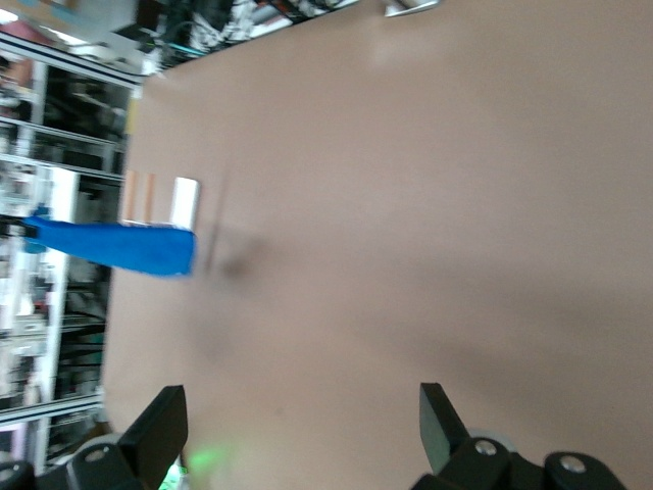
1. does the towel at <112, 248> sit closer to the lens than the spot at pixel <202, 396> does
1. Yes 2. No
1.
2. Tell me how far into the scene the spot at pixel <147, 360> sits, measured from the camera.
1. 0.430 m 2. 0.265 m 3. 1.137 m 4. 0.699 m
3.
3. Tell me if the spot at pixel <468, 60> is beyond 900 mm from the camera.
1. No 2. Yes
1.
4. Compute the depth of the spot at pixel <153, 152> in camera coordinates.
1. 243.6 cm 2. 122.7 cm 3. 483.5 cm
2.
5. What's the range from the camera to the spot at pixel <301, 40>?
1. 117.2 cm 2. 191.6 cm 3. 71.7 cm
3.
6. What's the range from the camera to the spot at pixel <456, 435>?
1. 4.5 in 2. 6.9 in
1.
